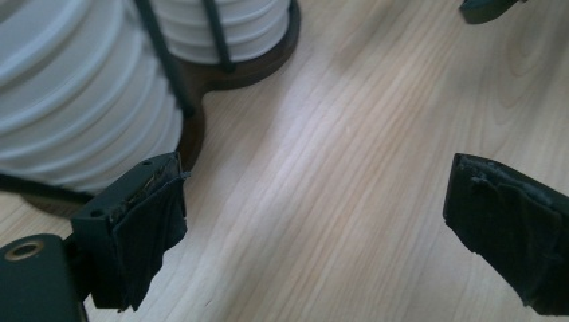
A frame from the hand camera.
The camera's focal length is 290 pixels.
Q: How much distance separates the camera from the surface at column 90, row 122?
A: That's 97 millimeters.
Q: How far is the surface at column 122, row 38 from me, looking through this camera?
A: 98 millimeters.
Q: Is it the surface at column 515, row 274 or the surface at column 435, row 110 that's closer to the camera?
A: The surface at column 515, row 274 is nearer the lens.
